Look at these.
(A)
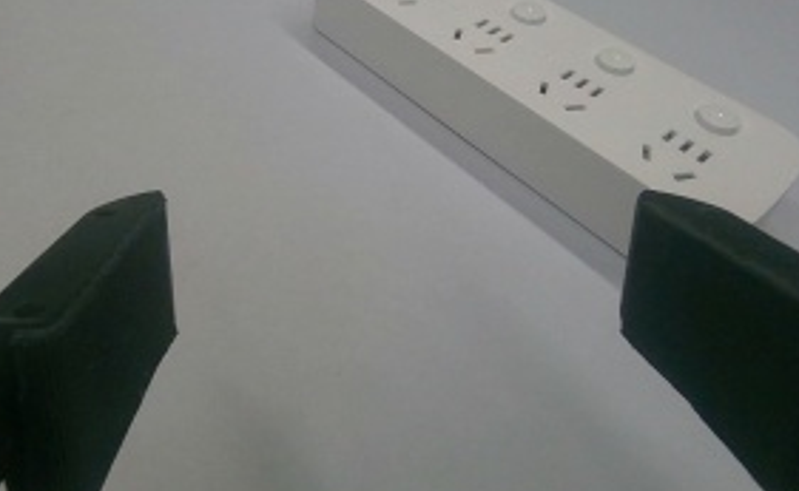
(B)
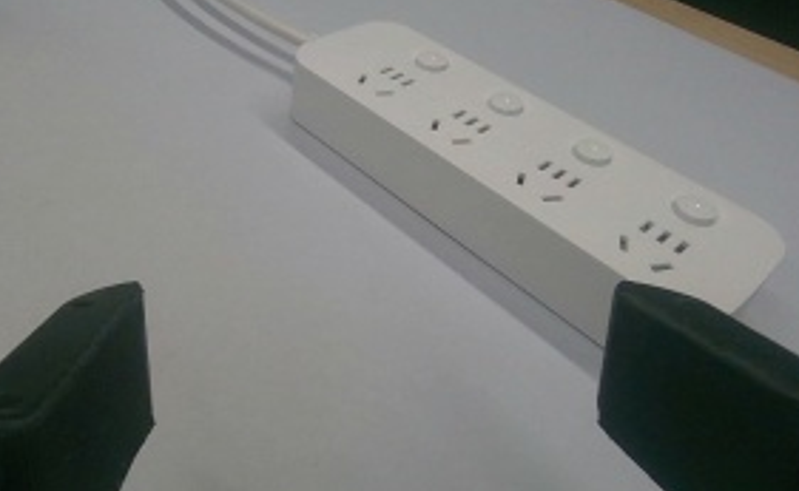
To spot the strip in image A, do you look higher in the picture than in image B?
yes
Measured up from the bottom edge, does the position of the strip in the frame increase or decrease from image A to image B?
decrease
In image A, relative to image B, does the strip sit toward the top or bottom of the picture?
top
